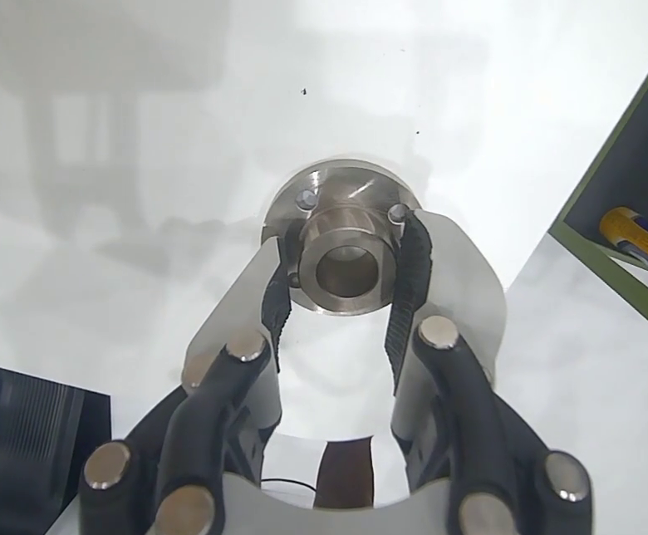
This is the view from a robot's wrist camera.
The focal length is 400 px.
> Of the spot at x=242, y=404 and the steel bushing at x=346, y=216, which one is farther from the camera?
The steel bushing at x=346, y=216.
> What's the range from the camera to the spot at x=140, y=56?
11.0 centimeters.
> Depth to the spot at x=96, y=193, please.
12.9 centimeters.
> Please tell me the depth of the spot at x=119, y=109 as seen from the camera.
11.6 centimeters.
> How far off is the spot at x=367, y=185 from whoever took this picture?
11.5 centimeters.
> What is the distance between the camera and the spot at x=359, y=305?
11.4 centimeters.
